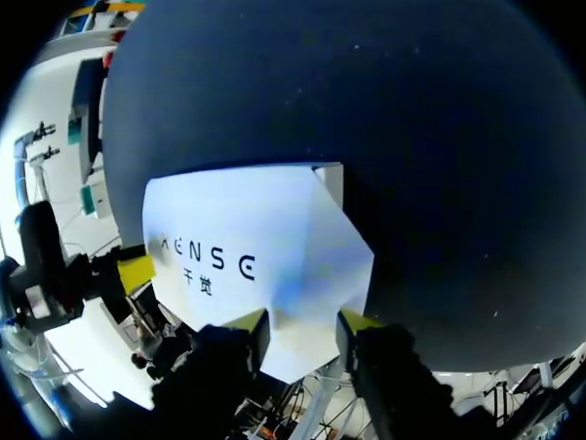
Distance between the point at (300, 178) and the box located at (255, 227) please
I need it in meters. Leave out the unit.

0.036

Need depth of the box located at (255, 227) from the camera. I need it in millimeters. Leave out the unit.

111

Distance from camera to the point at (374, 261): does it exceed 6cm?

Yes.

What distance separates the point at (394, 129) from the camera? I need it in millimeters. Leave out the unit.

105

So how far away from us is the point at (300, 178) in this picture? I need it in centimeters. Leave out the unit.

10.4

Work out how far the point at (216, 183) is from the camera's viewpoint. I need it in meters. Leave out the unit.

0.131

